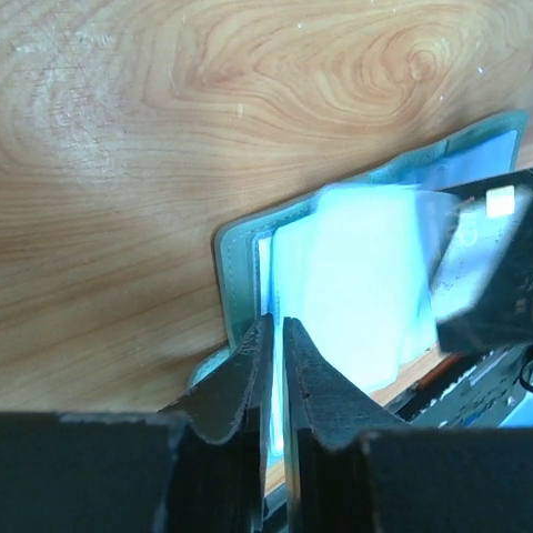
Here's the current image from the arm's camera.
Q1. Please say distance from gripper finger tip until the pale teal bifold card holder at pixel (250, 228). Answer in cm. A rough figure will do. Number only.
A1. 3

